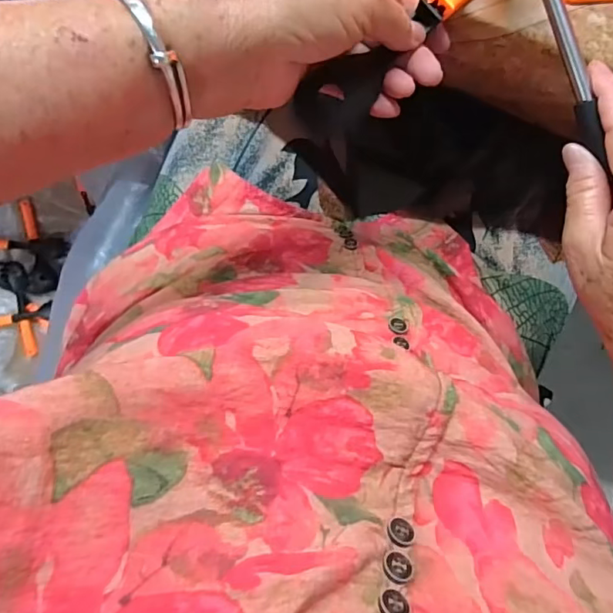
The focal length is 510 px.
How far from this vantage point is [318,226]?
41.8 centimetres

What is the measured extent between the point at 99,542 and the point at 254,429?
0.06 meters

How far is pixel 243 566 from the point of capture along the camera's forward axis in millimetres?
185

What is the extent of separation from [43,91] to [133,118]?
3.4 cm

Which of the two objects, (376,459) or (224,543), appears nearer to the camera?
(224,543)

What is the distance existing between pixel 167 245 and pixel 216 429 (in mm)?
238

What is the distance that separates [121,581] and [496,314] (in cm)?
32.6

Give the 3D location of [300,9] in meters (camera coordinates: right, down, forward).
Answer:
(-0.002, -0.126, 0.203)

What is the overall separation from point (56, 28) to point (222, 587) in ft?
0.64

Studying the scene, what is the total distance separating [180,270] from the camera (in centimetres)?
39.4

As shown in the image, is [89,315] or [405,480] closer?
[405,480]

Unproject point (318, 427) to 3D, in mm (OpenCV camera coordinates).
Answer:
(7, 48, 223)

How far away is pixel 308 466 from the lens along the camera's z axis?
0.710 ft

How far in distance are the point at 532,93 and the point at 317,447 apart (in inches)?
10.53

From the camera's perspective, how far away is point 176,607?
17.2 centimetres

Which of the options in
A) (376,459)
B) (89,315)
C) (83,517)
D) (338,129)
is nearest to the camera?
(83,517)

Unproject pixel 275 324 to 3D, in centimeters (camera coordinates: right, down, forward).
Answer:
(-1.2, 0.6, 24.1)

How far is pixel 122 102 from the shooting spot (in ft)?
0.67

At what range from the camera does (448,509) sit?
0.748 feet

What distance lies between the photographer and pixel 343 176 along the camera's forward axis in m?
0.48

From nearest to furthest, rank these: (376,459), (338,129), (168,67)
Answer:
(168,67) → (376,459) → (338,129)

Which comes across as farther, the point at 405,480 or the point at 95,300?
the point at 95,300

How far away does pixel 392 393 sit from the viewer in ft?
0.73
